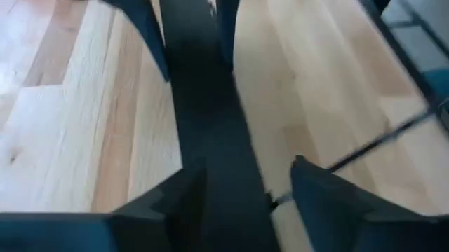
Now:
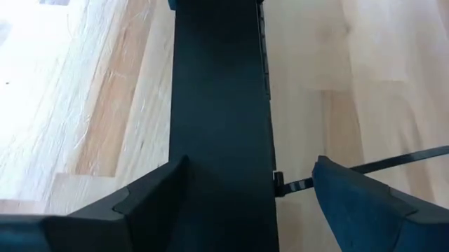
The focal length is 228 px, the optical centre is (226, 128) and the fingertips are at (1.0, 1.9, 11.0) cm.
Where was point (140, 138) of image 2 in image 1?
[143, 187]
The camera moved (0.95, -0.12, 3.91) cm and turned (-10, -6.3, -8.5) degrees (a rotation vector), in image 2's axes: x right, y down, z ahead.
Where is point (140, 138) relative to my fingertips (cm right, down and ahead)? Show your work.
In image 1: (143, 187)
Lens distortion: small
Corrected for the turn = (143, 187) rotated by (10, 6.3, 8.5) degrees = (168, 135)
Parallax in x = 168 - 140 = 28 px
Pixels from centre = 168 - 226 = -58 px
Depth = (focal length · move right - pixels from centre · move ahead) / parallax = (228 · 0.95 - (-58) · 3.91) / 28 = (216.6 - (-226.78)) / 28 = 443.38 / 28 = 15.8 cm
Right of the camera = (x - centre x) · depth / focal length = (140 - 226) · 15.8 / 228 = -6.0 cm
Down from the camera = (y - centre y) · depth / focal length = (138 - 128) · 15.8 / 228 = 0.7 cm
From the fingertips = (right, down, depth) - fingertips = (-6.0, 0.7, 15.8) - (1.0, 1.9, 11.0) = (-7.0, -1.2, 4.8) cm
Between the fingers? no
